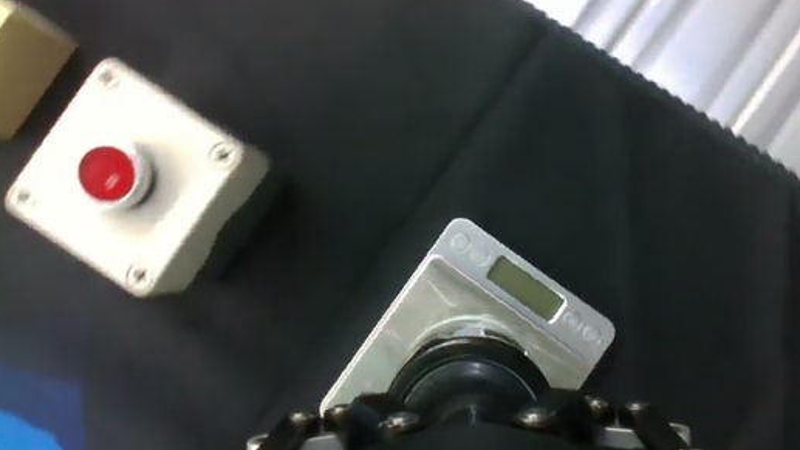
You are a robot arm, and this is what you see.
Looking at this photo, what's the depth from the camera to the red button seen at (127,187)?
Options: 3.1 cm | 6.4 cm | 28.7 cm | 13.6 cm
28.7 cm
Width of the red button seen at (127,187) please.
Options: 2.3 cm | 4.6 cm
2.3 cm
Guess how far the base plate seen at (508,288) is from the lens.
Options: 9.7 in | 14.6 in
14.6 in
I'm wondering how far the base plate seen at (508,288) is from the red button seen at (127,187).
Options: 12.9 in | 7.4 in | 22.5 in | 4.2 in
7.4 in
